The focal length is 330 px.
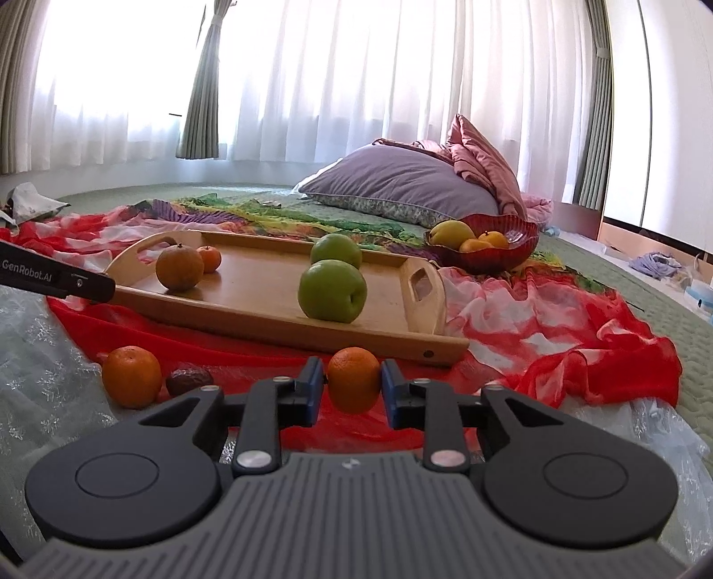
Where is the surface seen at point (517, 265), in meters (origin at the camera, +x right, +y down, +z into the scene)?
(0.275, -0.032, 0.510)

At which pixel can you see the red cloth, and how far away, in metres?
(556,329), 0.323 metres

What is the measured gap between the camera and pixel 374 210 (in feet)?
3.291

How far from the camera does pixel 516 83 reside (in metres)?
1.344

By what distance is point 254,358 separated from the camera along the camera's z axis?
0.217 metres

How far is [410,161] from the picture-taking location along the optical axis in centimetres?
103.7

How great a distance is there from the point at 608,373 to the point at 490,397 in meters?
0.224

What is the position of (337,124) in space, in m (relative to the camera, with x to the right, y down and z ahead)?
(-0.088, -0.840, 1.605)

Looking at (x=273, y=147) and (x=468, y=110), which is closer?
(x=468, y=110)

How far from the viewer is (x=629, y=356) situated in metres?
0.219

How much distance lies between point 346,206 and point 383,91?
0.869 metres

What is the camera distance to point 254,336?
0.252 meters

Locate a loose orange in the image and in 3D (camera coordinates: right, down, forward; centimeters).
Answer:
(132,377), at (-12.7, 5.3, 15.4)

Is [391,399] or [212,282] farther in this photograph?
[212,282]

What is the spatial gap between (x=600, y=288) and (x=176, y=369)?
2.027ft

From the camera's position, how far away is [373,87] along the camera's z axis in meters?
1.495

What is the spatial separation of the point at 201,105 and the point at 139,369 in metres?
1.826

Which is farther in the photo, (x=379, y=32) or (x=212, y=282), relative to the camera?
(x=379, y=32)

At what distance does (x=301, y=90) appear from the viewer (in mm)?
1556
